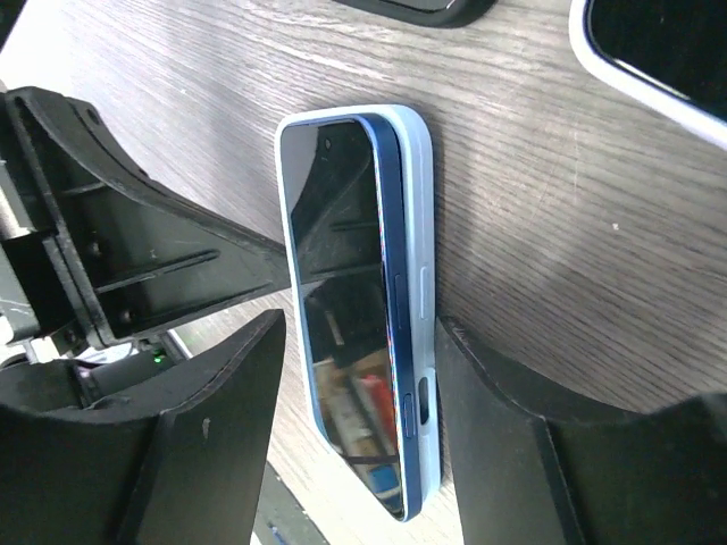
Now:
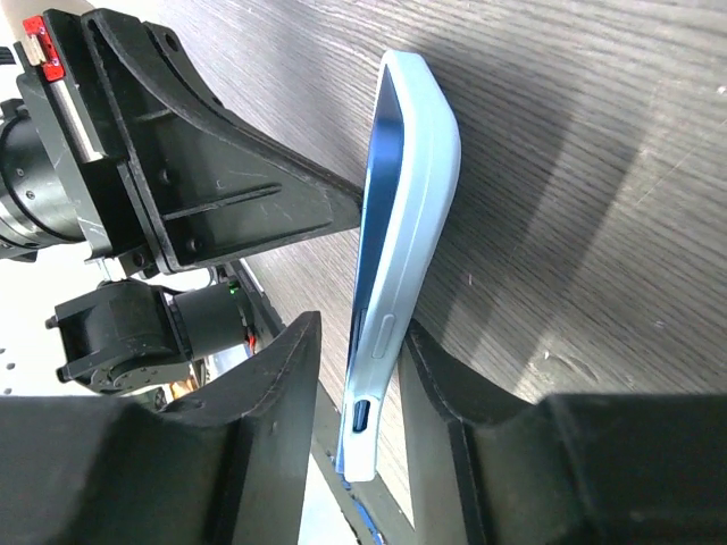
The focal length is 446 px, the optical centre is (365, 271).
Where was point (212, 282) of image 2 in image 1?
[133, 351]
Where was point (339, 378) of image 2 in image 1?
[281, 447]
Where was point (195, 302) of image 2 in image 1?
[116, 374]
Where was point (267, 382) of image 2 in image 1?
on the gripper
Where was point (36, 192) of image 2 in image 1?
out of view
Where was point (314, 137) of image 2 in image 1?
[254, 216]
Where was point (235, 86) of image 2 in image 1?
[164, 158]
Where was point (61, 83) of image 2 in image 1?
out of view
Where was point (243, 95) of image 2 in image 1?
[173, 167]
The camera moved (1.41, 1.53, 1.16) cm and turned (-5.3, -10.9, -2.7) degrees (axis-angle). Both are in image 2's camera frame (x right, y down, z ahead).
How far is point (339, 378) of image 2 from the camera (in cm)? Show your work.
Match in image 1: (281, 447)
Lens distortion: small
With the camera's turn undone = (281, 447) rotated by (5.3, 10.9, 2.7) degrees = (361, 396)
Parallax in x = 361 − 339 = 22 px
Pixels from centre = 361 − 365 = -4 px
Depth = (focal length × move right − pixels from centre × move ahead) / parallax = (446 × 1.41 − (-4) × 1.16) / 22 = (628.86 − (-4.64)) / 22 = 633.5 / 22 = 28.8 cm
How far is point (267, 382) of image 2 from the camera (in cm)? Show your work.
Match in image 1: it moves with the camera, so can't triangulate
Depth ≈ 8.7 cm
